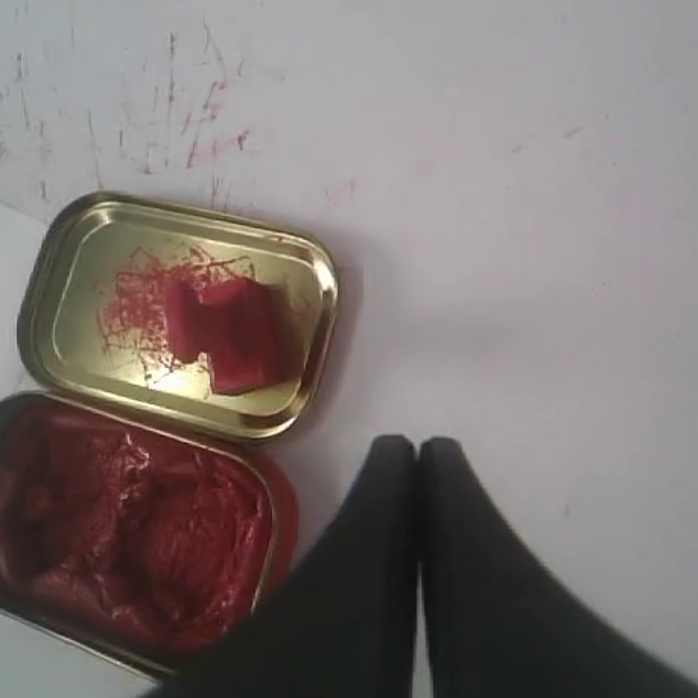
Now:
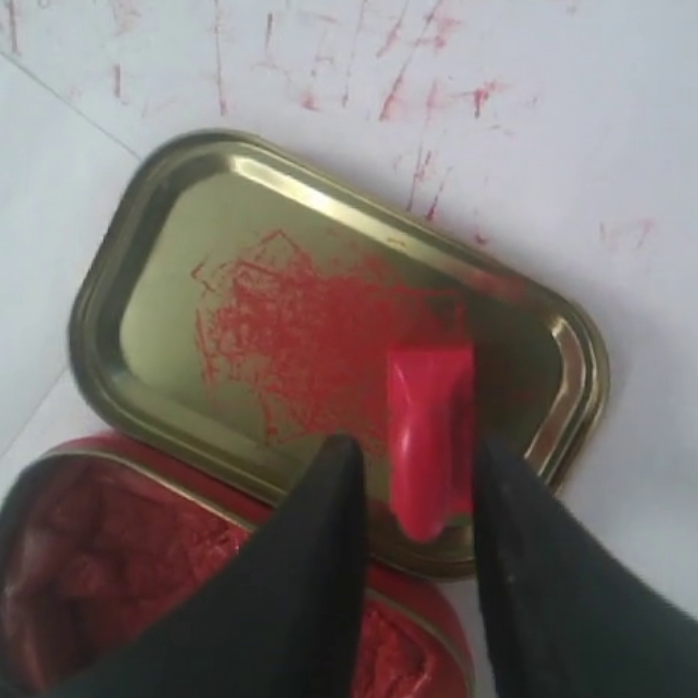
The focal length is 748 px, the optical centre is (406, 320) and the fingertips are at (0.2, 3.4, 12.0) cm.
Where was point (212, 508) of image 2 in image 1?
[109, 415]
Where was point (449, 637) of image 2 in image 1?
[268, 480]
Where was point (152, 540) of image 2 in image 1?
[78, 467]
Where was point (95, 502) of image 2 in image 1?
[40, 443]
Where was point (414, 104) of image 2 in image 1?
[205, 153]
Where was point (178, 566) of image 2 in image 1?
[96, 481]
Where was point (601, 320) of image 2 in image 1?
[335, 247]
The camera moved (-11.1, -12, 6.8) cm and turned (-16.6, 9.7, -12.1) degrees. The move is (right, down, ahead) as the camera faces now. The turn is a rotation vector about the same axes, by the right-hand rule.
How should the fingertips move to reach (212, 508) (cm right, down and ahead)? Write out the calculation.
In image 1: (109, 415)
Lens distortion: small
With the camera's turn undone = (109, 415) rotated by (16.6, -9.7, 12.1) degrees = (-48, 110)
Disparity in y = 110 − 508 = -398 px
Pixels from centre = 110 − 320 = -210 px
Depth = (focal length × move down − pixels from centre × move ahead) ÷ disparity = (748 × (-12) − (-210) × 6.8) ÷ (-398) = (-8976 − (-1428)) ÷ (-398) = -7548 ÷ (-398) = 19.0 cm
Right of the camera = (x − centre x) × depth ÷ focal length = (212 − 406) × 19.0 ÷ 748 = -4.9 cm
Down from the camera = (y − centre y) × depth ÷ focal length = (508 − 320) × 19.0 ÷ 748 = 4.8 cm
Offset = (right, down, depth) − fingertips = (-4.9, 4.8, 19.0) − (0.2, 3.4, 12.0) = (-5.1, 1.4, 7.0) cm
Between the fingers? no
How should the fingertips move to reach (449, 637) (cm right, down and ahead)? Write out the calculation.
In image 1: (268, 480)
Lens distortion: small
With the camera's turn undone = (268, 480) rotated by (16.6, -9.7, 12.1) degrees = (126, 217)
Disparity in y = 217 − 637 = -420 px
Pixels from centre = 217 − 320 = -103 px
Depth = (focal length × move down − pixels from centre × move ahead) ÷ disparity = (748 × (-12) − (-103) × 6.8) ÷ (-420) = (-8976 − (-700.4)) ÷ (-420) = -8275.6 ÷ (-420) = 19.7 cm
Right of the camera = (x − centre x) × depth ÷ focal length = (449 − 406) × 19.7 ÷ 748 = 1.1 cm
Down from the camera = (y − centre y) × depth ÷ focal length = (637 − 320) × 19.7 ÷ 748 = 8.3 cm
Offset = (right, down, depth) − fingertips = (1.1, 8.3, 19.7) − (0.2, 3.4, 12.0) = (0.9, 4.9, 7.7) cm
Between the fingers? no
